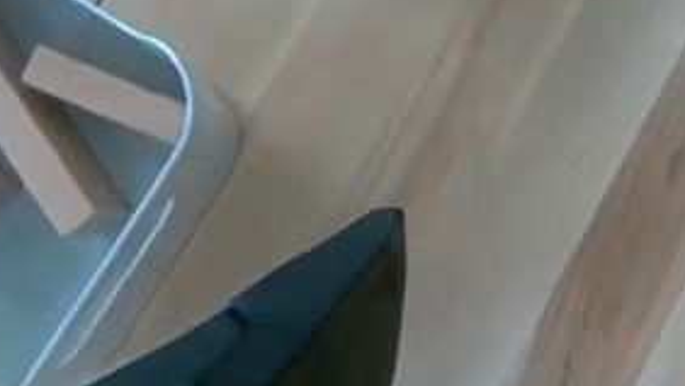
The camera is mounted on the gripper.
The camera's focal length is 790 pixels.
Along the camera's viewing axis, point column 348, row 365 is 82 mm out.
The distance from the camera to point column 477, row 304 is 302 mm.
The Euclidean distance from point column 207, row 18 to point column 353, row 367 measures 259 mm.
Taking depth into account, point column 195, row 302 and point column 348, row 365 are 245 mm apart.
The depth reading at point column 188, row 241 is 322 mm.
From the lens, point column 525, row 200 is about 299 mm away.
